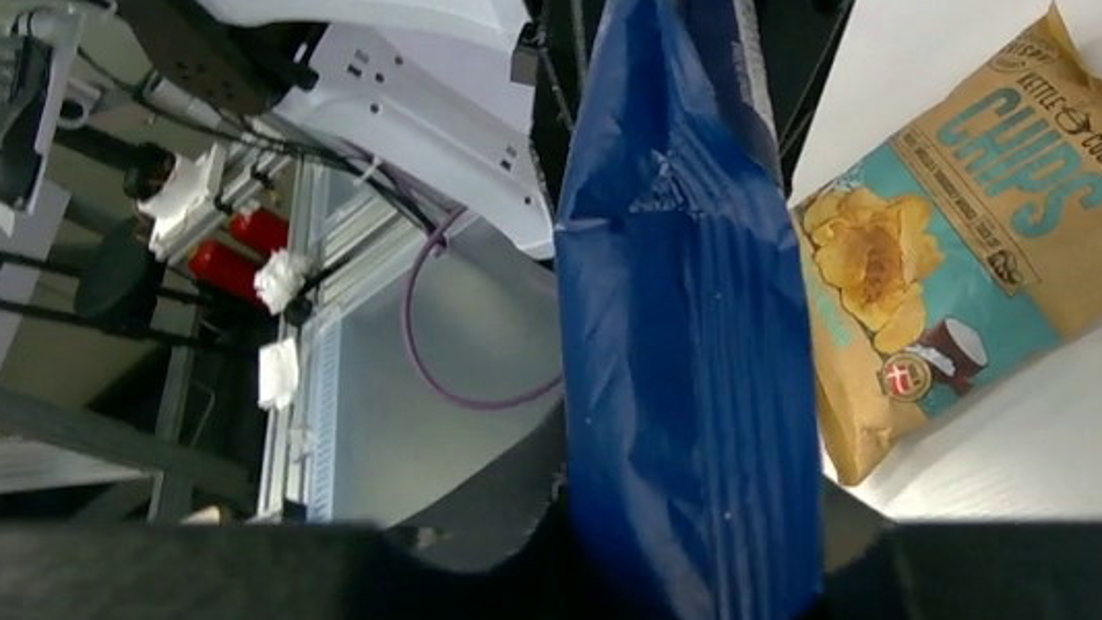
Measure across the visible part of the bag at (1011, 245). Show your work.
True size: about 16.8 cm
Edge pixels: (928, 112), (1069, 338)
Size in the image = sqrt((1069 - 928)^2 + (338 - 112)^2) = 266 px
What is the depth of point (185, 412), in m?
2.608
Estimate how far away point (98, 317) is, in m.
2.015
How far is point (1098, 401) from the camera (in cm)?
45.1
